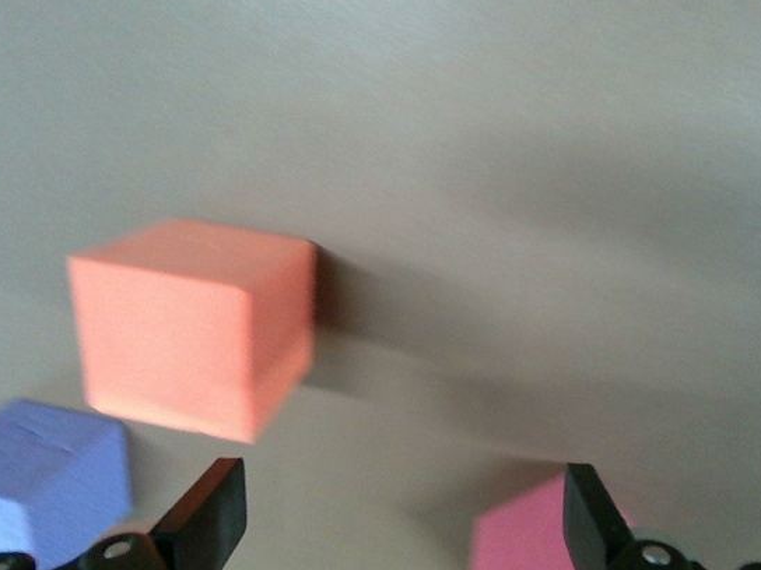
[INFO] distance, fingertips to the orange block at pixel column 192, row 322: 87 millimetres
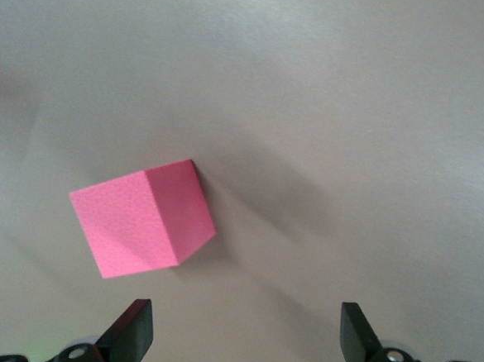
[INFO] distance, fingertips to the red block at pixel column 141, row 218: 85 millimetres
